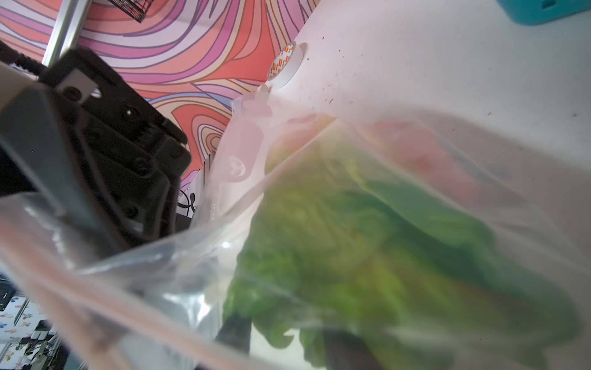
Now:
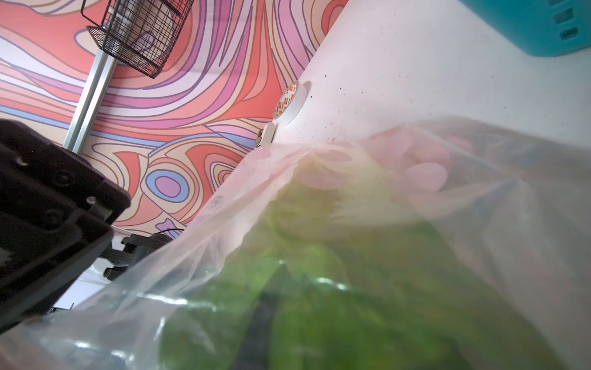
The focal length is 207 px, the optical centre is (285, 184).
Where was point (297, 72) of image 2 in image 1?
[292, 34]
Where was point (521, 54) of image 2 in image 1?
[506, 23]
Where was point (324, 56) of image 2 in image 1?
[320, 18]
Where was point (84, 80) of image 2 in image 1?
[53, 17]
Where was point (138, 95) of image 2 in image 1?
[118, 43]
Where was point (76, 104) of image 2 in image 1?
[44, 45]
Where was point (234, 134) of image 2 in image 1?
[223, 96]
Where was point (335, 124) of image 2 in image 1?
[333, 86]
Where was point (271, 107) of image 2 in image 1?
[264, 68]
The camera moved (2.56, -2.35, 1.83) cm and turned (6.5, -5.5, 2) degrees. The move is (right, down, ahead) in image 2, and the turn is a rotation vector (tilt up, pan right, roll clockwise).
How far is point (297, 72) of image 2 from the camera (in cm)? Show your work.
Match in image 1: (292, 34)
Lens distortion: small, but non-square pixels can throw off triangulation
Estimated depth ≈ 57.7 cm
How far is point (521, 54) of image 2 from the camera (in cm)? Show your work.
Match in image 1: (506, 23)
Lens distortion: small, but non-square pixels can throw off triangulation
Estimated depth ≈ 13.2 cm
